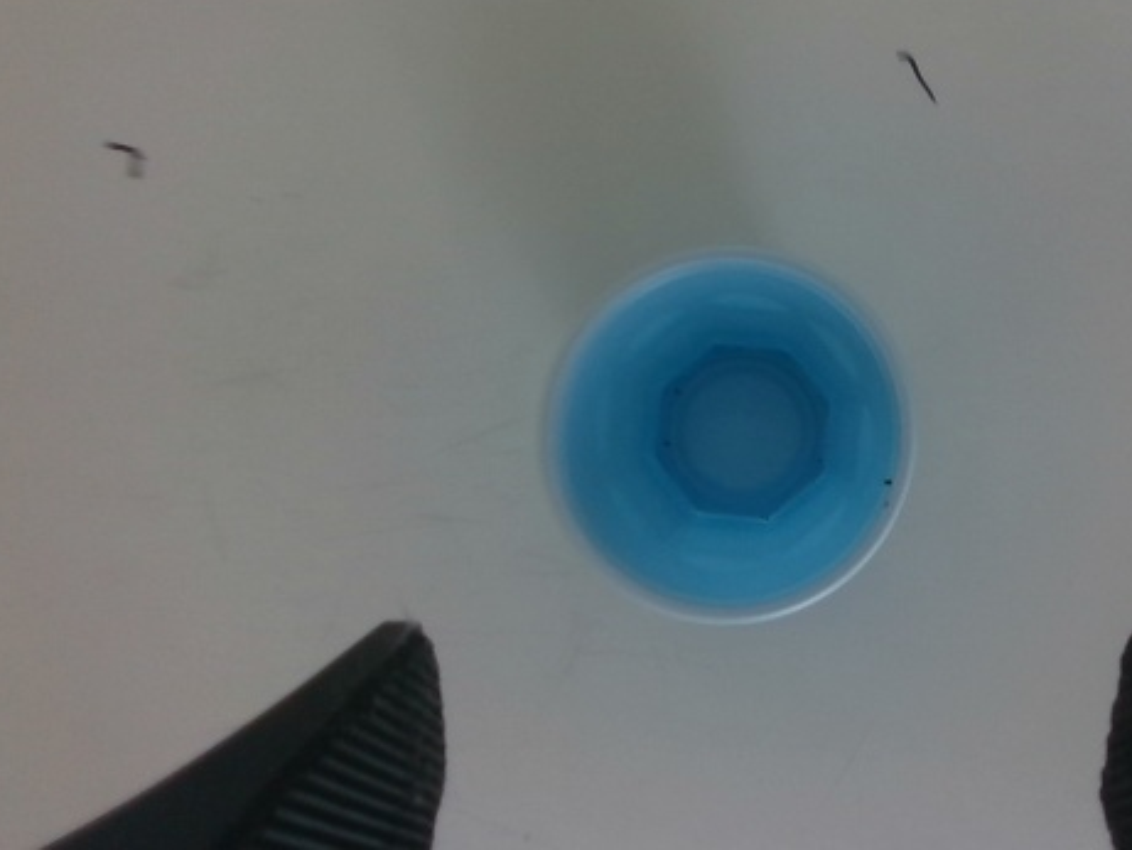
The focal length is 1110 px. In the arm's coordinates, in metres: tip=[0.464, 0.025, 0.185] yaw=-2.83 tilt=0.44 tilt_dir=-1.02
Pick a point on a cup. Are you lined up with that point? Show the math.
Cup: at (728, 438)
Where the gripper would land: (817, 570)
Offset right in the image: about -0.023 m
Offset up in the image: about 0.035 m
Image right, in the arm's axes = (cos(yaw), sin(yaw)) = (cos(-2.83), sin(-2.83)) = (-0.952, -0.307)
Image up, in the arm's axes = (-sin(yaw), cos(yaw)) = (0.307, -0.952)
Move = offset right * image right + offset up * image up = -0.023 * (-0.952, -0.307) + 0.035 * (0.307, -0.952) = (0.033, -0.026) m
Target = tip + move = (0.464, 0.025) + (0.033, -0.026) = (0.497, -0.001) m
Length of the move = sqrt(0.033^2 + (-0.026)^2) = 0.042 m
Lined up (within 0.02 m)? 0.042 >= 0.02, so no
